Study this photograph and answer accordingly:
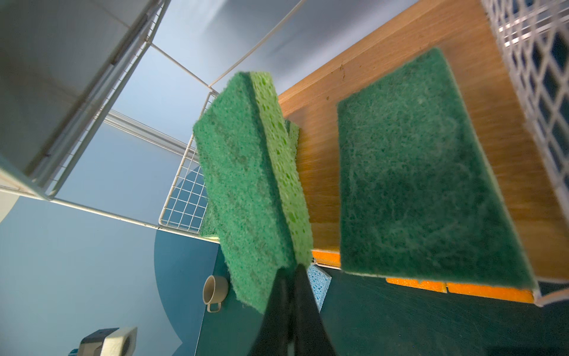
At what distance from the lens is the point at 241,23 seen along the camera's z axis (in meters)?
0.343

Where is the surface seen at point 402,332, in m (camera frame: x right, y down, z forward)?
(0.172, 0.222, 0.291)

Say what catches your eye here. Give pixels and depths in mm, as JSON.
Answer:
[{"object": "dark green sponge", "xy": [246, 173], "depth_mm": 104}]

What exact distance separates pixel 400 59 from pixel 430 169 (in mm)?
106

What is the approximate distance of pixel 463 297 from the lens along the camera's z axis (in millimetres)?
261

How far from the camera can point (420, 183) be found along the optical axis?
0.341 feet

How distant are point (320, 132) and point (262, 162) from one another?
121 millimetres

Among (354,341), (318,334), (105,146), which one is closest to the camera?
(318,334)

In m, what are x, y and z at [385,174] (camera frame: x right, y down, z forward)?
(0.060, 0.003, 0.118)

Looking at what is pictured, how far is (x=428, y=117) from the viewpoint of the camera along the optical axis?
0.363 ft

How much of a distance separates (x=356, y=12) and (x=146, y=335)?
0.912 metres

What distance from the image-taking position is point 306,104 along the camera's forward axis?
23.6 cm

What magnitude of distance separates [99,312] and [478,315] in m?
0.812

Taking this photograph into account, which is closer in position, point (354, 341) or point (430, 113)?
point (430, 113)

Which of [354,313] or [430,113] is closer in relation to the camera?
[430,113]

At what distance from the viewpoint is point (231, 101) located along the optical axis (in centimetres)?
10.6

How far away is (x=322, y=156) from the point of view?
7.39 inches

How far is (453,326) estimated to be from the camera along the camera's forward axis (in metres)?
0.259
